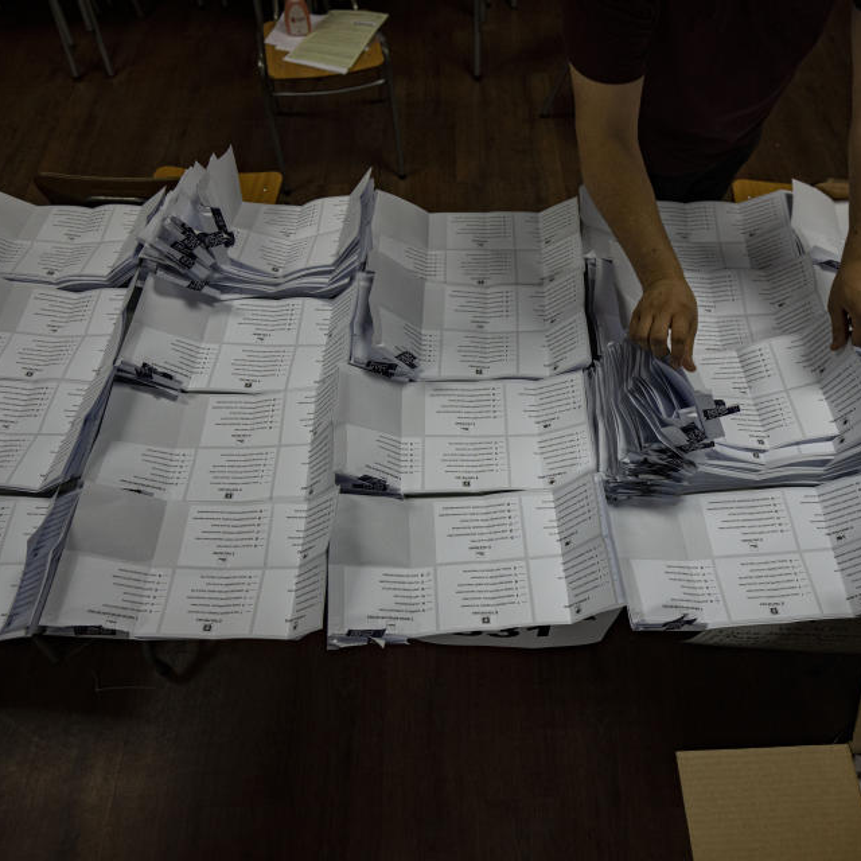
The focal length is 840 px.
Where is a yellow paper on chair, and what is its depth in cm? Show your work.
Position in the image: (338, 41)
Edge pixels: (292, 62), (386, 14)
Size in the image = √((386 − 292)² + (62 − 14)²) = 106 px
Physical size ≈ 24.6 cm
Depth = focal length × physical size ÷ size in the image = 840 × 24.6 ÷ 106 = 194.9 cm
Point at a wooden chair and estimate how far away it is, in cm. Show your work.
Position in the image: (141, 189)
Edge pixels: (39, 189), (279, 186)
Size in the image = √((279 − 39)² + (189 − 186)²) = 240 px
Physical size ≈ 40.2 cm
Depth = focal length × physical size ÷ size in the image = 840 × 40.2 ÷ 240 = 140.7 cm
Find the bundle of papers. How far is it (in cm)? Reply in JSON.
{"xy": [763, 557], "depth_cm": 98.8}
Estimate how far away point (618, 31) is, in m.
0.890
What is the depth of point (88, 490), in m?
0.989
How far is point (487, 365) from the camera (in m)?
1.146
